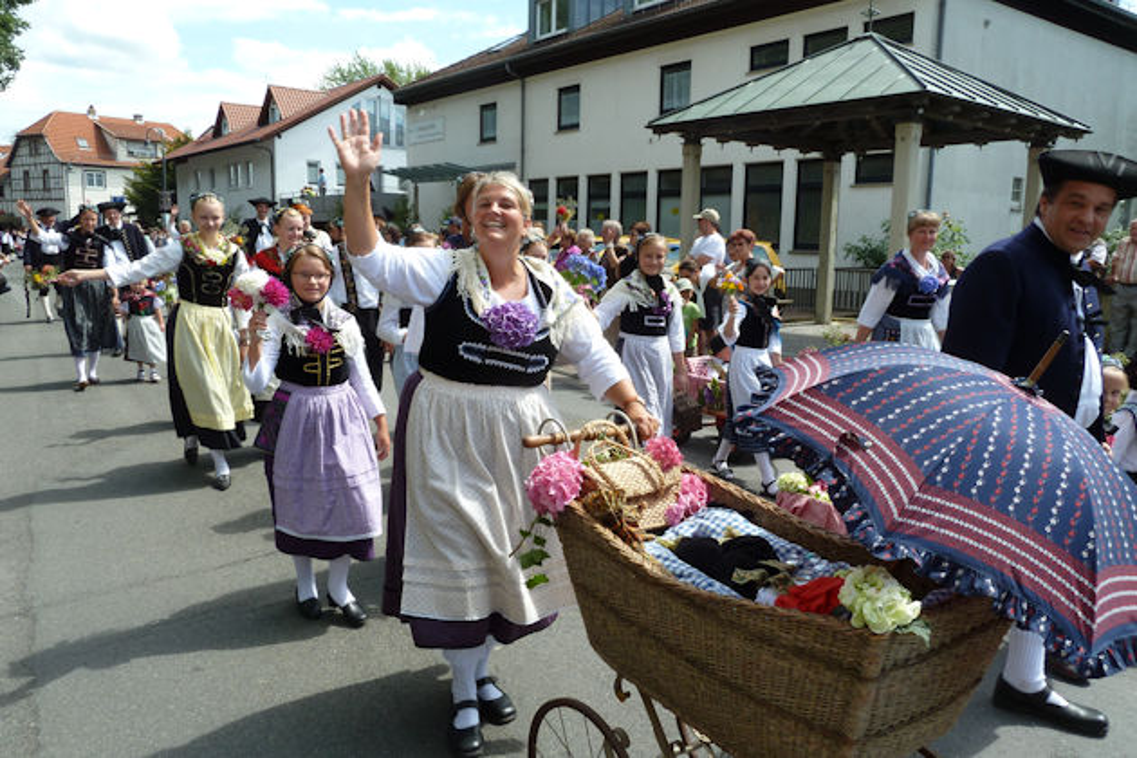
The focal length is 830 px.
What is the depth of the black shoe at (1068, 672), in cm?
390.2
